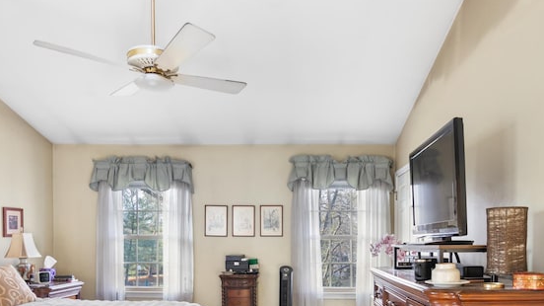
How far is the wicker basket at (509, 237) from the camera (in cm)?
218.0
